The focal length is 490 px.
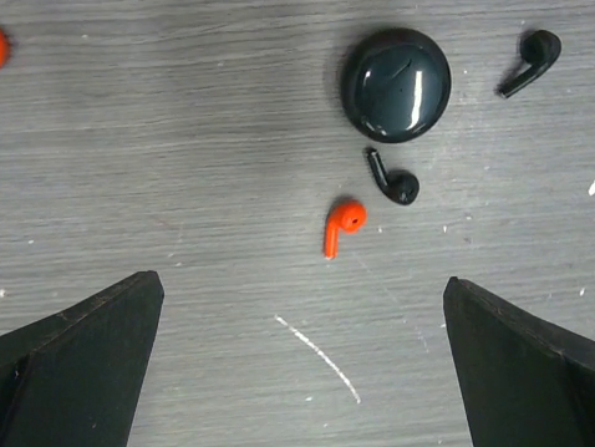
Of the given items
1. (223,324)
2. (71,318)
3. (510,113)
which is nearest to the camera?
(71,318)

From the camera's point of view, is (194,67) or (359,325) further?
(359,325)

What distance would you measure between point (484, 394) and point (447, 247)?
5.90 inches

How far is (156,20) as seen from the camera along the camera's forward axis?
0.210m

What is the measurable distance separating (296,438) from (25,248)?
0.188 metres

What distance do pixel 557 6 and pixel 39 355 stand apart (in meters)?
0.242

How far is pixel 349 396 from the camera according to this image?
288mm

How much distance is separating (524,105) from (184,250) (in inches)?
7.15

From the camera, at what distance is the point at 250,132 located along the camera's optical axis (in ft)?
0.752

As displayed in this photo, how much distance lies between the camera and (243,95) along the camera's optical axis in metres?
0.223

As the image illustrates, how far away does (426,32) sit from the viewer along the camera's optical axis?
0.218 metres

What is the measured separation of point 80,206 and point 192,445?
159 millimetres

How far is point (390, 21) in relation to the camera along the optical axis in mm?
216

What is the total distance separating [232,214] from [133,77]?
7.7 cm

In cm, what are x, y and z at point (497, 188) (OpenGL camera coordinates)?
(10.2, 1.8, -24.7)

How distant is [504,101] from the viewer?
0.759 feet

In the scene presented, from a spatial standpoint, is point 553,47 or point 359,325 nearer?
point 553,47

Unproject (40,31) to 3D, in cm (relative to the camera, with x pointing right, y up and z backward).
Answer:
(-10.9, 8.1, -20.9)

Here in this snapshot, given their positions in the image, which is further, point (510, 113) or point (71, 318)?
point (510, 113)

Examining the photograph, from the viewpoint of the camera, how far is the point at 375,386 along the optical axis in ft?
0.941

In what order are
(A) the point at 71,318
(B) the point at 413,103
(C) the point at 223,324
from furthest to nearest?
(C) the point at 223,324 → (B) the point at 413,103 → (A) the point at 71,318

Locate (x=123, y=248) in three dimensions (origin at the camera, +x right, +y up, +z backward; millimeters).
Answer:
(-87, -13, -246)

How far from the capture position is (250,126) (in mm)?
228
